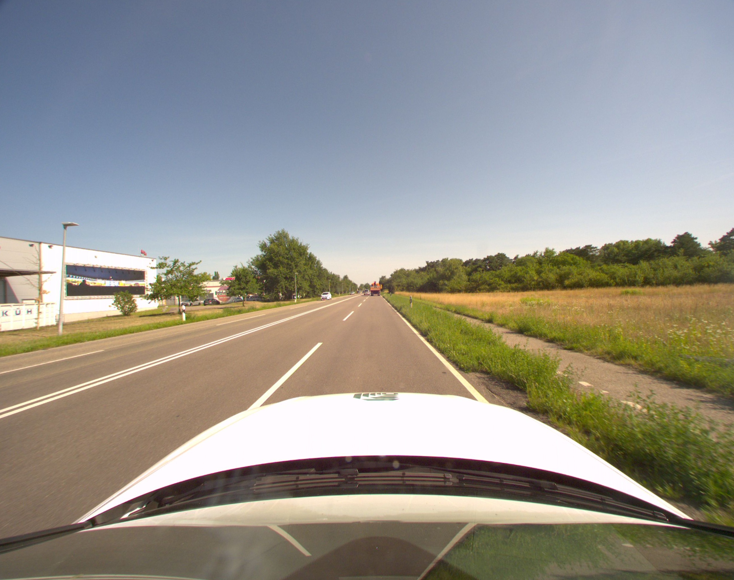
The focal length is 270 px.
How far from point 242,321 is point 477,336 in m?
13.5

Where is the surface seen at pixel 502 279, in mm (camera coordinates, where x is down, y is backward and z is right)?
(-1999, -65020, 30771)

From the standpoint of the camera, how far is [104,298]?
38.3 meters

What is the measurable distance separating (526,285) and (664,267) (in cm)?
2041

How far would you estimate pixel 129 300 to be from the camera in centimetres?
3673

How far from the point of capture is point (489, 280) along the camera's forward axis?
69805 mm

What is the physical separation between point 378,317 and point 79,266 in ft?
141

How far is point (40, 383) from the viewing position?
16.1 ft

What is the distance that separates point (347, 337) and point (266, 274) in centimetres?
5557

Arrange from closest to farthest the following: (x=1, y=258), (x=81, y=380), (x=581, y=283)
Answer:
(x=81, y=380) → (x=1, y=258) → (x=581, y=283)

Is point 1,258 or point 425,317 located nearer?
point 425,317

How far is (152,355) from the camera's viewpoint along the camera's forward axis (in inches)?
268

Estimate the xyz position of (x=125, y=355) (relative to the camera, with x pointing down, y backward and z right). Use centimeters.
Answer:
(174, -720, -647)

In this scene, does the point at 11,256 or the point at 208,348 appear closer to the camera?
the point at 208,348

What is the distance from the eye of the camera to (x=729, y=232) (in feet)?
257

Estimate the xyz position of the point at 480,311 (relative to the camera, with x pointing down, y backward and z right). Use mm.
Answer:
(1350, -16473, 6514)

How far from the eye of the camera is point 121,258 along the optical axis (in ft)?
135

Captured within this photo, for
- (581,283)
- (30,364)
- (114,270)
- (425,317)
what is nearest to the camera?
(30,364)

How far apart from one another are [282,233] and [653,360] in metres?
63.9

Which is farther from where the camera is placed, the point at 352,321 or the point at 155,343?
the point at 352,321

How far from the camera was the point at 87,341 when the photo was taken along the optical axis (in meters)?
10.8

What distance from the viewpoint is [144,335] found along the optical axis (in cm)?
1194

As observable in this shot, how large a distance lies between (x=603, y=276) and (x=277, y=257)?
6190 centimetres
